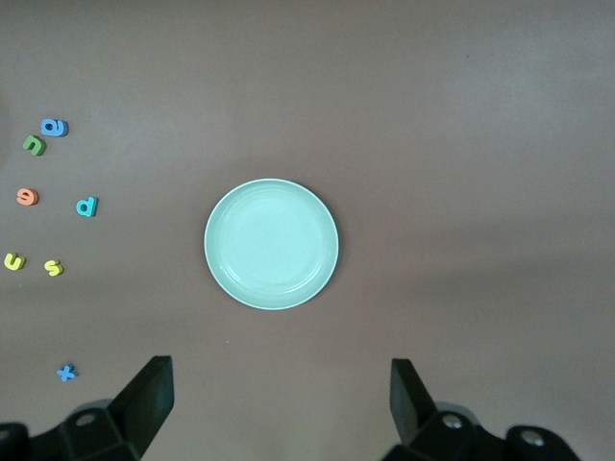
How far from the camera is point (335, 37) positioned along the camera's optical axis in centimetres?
52.0

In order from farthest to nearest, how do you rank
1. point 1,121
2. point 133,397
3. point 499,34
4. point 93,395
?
1. point 93,395
2. point 1,121
3. point 499,34
4. point 133,397

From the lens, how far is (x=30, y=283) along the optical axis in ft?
1.959

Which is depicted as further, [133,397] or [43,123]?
[43,123]

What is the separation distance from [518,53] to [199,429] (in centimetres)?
77.8

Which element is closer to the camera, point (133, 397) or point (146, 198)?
point (133, 397)

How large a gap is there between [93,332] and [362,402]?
46.4 cm

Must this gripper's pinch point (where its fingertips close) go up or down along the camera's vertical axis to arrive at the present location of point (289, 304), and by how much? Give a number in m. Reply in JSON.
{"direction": "down", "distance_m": 0.052}

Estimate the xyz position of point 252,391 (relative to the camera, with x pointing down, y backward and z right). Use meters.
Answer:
(0.269, -0.624, -0.097)

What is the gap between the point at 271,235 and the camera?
0.567 meters

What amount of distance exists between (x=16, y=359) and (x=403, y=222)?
0.680 meters

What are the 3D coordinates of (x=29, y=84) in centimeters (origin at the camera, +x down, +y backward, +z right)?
(-21.6, -54.0, -41.2)

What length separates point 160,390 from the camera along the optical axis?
0.139 meters

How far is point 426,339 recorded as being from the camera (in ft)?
1.965

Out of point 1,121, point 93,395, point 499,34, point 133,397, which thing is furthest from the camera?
point 93,395

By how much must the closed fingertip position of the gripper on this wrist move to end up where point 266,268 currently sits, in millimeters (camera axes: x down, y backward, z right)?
(-3, -412, -56)

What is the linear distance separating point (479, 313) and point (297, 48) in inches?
19.26

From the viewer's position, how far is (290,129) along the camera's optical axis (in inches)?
21.41

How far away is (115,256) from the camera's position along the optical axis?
586 mm

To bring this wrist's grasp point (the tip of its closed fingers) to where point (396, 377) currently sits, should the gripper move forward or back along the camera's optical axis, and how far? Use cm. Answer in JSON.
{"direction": "back", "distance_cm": 2.5}

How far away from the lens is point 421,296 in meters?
0.586

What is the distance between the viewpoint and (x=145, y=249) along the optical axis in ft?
1.912

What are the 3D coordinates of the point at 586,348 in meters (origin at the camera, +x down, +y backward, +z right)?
(0.188, -0.595, 0.447)

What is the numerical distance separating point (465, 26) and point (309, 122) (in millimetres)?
253

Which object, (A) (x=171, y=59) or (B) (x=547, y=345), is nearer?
(A) (x=171, y=59)

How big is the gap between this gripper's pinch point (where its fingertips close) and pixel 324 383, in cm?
49.5

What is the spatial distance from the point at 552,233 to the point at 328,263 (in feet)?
1.133
